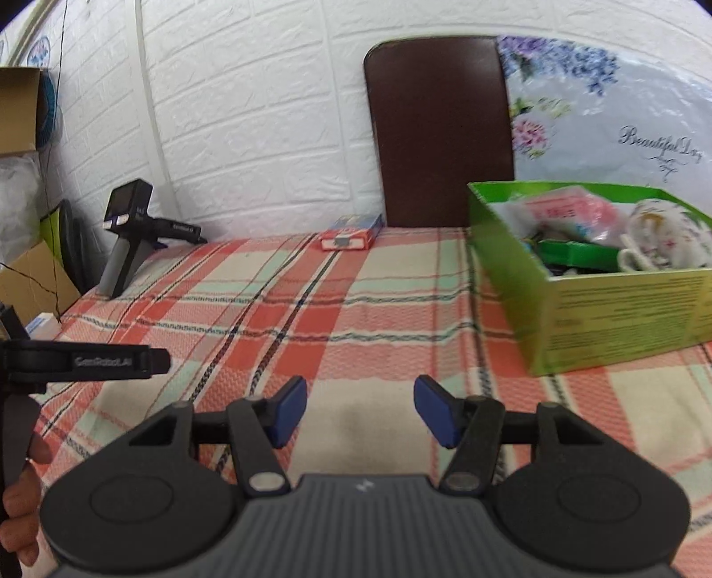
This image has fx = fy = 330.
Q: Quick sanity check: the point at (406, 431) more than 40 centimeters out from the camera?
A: No
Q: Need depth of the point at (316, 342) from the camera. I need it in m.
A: 0.24 meters
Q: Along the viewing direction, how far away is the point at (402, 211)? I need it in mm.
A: 410 millimeters
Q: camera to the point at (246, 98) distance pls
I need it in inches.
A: 15 inches
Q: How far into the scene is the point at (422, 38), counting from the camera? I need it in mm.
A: 288 millimeters
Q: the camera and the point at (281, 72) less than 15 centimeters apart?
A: No
